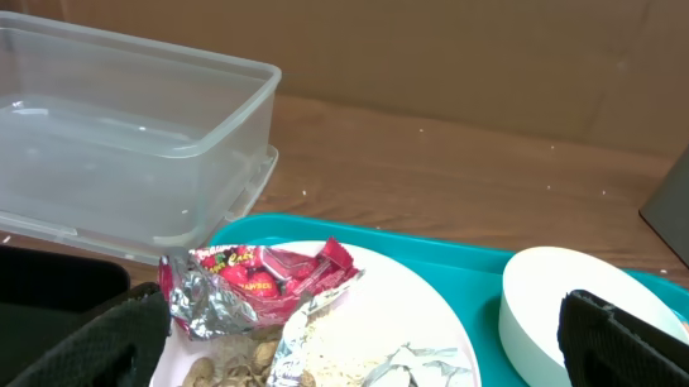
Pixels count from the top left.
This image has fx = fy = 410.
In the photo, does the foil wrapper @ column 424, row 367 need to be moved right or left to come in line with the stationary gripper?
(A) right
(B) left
B
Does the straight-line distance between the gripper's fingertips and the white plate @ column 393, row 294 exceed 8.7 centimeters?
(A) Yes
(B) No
A
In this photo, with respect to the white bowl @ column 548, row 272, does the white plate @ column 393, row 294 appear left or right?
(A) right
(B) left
B
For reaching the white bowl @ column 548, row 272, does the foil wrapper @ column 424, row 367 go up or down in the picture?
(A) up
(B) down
A
